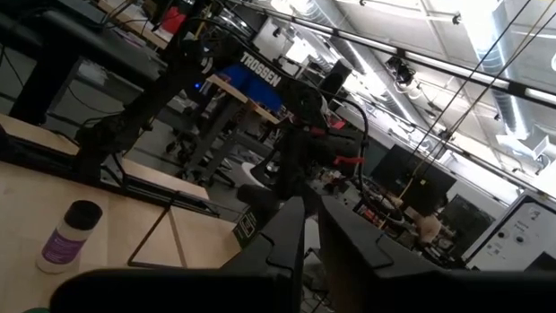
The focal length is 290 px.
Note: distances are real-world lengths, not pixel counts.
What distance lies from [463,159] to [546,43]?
8.536 feet

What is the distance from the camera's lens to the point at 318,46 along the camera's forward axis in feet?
17.125

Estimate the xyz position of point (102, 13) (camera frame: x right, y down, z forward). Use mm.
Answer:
(-688, -563, 1142)

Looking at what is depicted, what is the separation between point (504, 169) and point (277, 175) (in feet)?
17.873

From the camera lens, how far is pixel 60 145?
73.1cm

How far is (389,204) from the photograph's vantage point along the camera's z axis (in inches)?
99.99

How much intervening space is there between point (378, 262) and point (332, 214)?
0.094 feet

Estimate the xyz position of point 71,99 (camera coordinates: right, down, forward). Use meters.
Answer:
(-1.825, -0.499, 2.577)

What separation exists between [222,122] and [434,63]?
82.36 inches

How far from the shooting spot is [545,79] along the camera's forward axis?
292.4cm

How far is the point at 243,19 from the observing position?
5256 mm

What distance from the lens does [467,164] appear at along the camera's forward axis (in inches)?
192.02

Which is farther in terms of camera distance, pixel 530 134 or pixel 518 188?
pixel 518 188

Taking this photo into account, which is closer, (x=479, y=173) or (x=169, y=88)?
(x=169, y=88)

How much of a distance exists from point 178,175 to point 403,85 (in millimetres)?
3937

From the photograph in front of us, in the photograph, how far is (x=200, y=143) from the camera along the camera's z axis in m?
2.830

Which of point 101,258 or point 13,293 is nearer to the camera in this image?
point 13,293

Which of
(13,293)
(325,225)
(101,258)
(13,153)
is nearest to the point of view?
(325,225)

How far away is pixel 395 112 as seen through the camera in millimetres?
5202

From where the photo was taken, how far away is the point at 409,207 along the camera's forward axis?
7.934 feet

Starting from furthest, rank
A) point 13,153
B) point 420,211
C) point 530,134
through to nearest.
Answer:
point 530,134 → point 420,211 → point 13,153

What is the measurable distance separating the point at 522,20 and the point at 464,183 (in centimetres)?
278.2

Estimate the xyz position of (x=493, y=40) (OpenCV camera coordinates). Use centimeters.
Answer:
(198.4, -106.5, 262.8)
